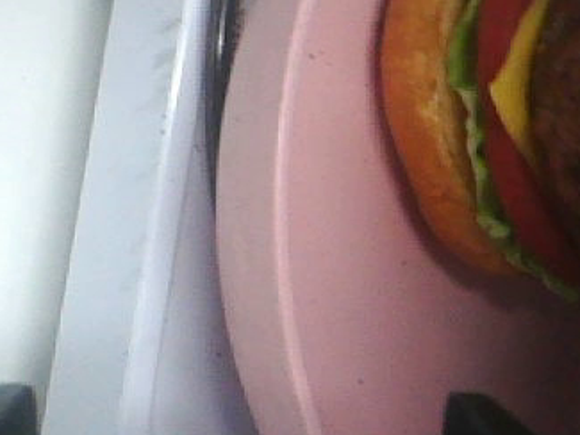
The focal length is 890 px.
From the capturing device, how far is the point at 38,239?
0.21m

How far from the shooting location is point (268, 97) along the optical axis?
0.507ft

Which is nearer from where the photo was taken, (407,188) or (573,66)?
(573,66)

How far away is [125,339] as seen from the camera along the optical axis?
154 millimetres

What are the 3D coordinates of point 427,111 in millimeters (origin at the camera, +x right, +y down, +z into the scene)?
(31, -24, 200)

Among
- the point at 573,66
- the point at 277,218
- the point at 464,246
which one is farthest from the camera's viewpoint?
the point at 464,246

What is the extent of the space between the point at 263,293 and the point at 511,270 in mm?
92

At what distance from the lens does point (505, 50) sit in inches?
7.43

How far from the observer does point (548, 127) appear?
0.615 feet

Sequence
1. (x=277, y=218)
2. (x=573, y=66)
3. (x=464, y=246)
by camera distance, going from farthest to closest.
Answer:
(x=464, y=246), (x=573, y=66), (x=277, y=218)

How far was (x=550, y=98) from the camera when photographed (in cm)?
18.6

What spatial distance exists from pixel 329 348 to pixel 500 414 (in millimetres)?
95

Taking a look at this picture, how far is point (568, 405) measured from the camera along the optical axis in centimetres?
25.9

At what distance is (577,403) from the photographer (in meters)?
0.26

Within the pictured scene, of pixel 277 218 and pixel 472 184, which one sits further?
pixel 472 184

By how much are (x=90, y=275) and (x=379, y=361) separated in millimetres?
83

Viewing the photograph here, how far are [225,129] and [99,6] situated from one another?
0.228ft

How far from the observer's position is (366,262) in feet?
0.70

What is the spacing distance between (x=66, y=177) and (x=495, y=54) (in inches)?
4.06

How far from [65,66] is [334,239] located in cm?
7.6

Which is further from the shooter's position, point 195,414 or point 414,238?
point 414,238

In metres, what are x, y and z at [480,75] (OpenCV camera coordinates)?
(0.041, -0.030, 0.192)

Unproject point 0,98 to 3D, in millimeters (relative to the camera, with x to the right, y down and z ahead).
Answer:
(-66, -27, 201)
